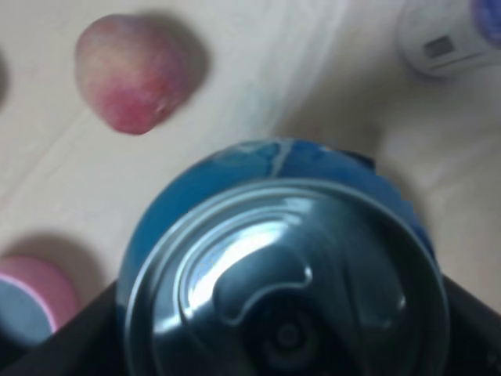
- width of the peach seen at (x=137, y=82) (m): 0.071
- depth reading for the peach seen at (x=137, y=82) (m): 0.277
